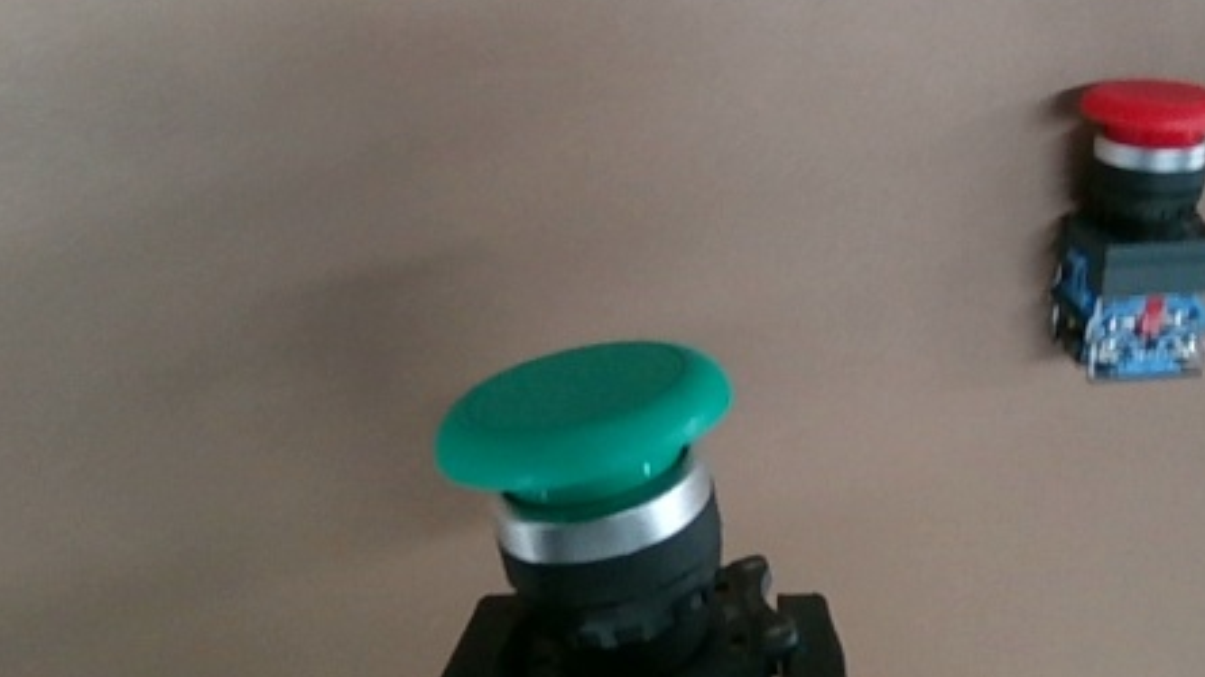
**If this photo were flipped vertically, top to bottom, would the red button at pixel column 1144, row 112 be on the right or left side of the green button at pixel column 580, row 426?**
right

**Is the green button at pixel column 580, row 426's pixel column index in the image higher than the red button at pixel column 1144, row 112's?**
no

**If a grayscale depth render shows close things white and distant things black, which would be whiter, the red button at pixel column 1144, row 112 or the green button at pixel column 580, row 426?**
the green button

